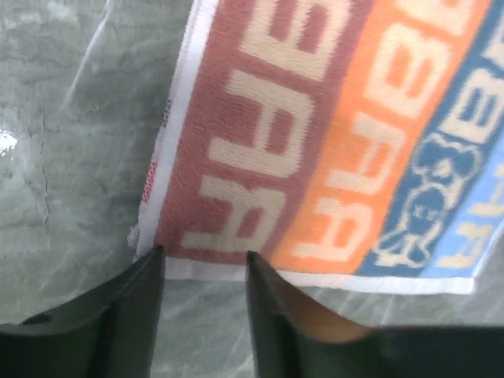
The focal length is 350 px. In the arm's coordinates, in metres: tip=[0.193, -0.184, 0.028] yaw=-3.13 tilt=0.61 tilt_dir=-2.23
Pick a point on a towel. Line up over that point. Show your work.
Towel: pixel (331, 138)
Spot straight below the gripper: (195, 245)
Error right in the picture ≈ 0.063 m
Error up in the picture ≈ 0.045 m
Picture right, in the arm's axes = (cos(yaw), sin(yaw)) = (cos(-3.13), sin(-3.13)) = (-1.000, -0.012)
Picture up, in the arm's axes = (-sin(yaw), cos(yaw)) = (0.012, -1.000)
Move = error right × picture right + error up × picture up = 0.063 × (-1.000, -0.012) + 0.045 × (0.012, -1.000) = (-0.062, -0.046) m
Goal = tip + move = (0.193, -0.184) + (-0.062, -0.046) = (0.131, -0.230) m
Length of the move = √((-0.062)² + (-0.046)²) = 0.077 m
Lined up to begin with (within 0.02 m)? 0.077 ≥ 0.02, so no
